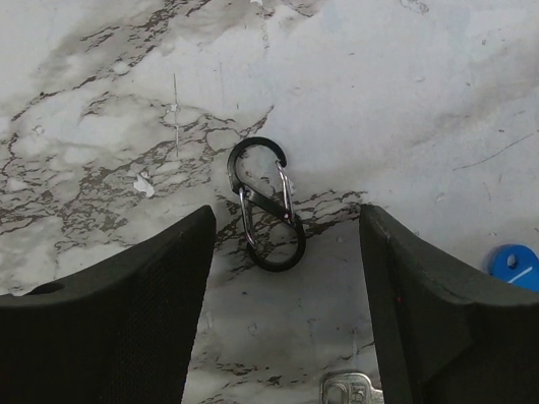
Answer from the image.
Is it accurate to tell a viewer of this photo that the bare metal key @ 351,388 sits on the right side of the blue-tagged key @ 517,264?
no
Working up from the photo's lower edge, would the bare metal key @ 351,388 be met later than the blue-tagged key @ 517,264?
no
If a right-to-left scan line sweeps across the photo, does it pass the gripper before or after the blue-tagged key @ 517,264?
after
